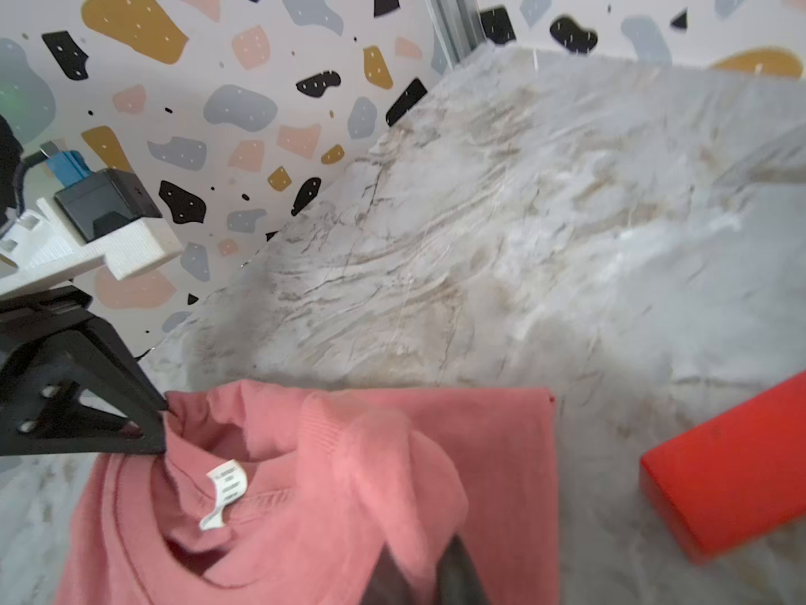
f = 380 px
Is the red block beyond where the jaws end up after a 8mm advance along their pointing direction?
Answer:
Yes
Check: the white neck tag lies to the left of the end effector?
Answer:
Yes
How far ahead of the fingertips is the white neck tag, measured along the gripper's pointing direction in mm? Digits only.
Answer:
87
What planar nudge makes the fingers point straight at the red block in mm? Digits only. Positive means right and down.
Answer:
[103, -17]
